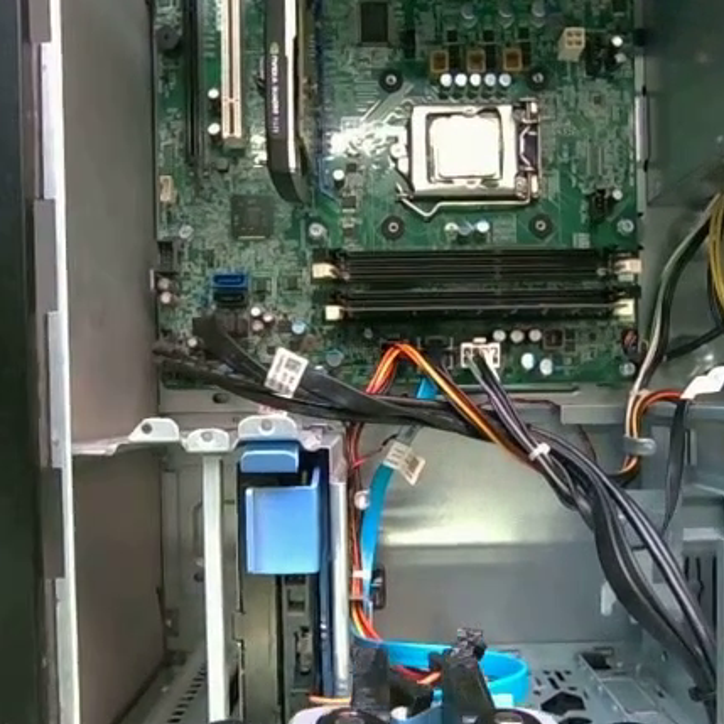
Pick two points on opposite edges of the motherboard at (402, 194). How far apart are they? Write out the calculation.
Physical size ≈ 24.4 cm
Edges: (157, 194), (637, 194)
Size in the image = 637 - 157 = 480 px
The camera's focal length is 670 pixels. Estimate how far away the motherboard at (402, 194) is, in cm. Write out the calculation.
Distance from the camera = focal length · physical size / size in the image = 670 · 24.4 / 480 = 34.1 cm
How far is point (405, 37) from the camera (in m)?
0.332
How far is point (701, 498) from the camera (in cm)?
28.0
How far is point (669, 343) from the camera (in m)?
0.350
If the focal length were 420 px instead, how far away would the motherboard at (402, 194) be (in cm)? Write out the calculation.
Distance from the camera = focal length · physical size / size in the image = 420 · 24.4 / 480 = 21.4 cm
